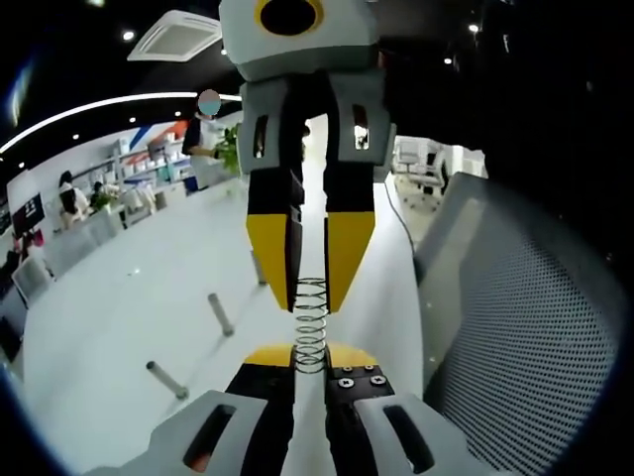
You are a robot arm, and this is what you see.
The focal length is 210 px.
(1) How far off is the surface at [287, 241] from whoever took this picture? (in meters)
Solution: Around 0.093 meters.
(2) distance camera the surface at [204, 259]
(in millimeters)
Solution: I'd estimate 394 millimeters.
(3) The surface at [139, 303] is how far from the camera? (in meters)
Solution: About 0.266 meters.
